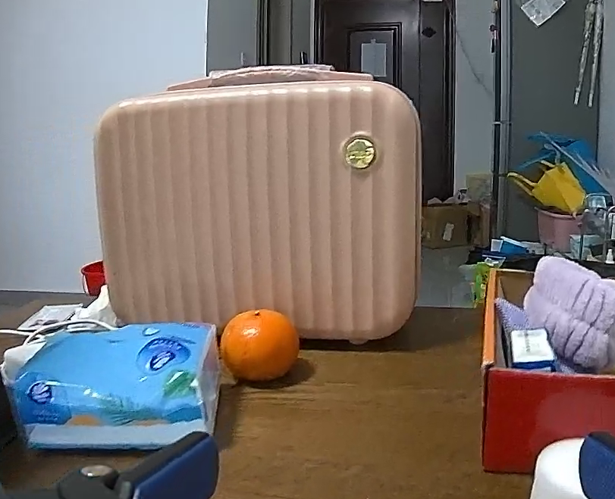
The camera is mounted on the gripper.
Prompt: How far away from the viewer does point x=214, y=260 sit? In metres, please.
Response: 0.507 m

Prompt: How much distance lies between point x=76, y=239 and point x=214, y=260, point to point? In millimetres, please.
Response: 2767 mm

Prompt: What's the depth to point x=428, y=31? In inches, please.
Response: 174.1 in

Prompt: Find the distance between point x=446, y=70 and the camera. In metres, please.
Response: 4.465 m

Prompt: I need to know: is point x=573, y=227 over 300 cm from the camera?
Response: no

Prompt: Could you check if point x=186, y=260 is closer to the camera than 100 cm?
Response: yes

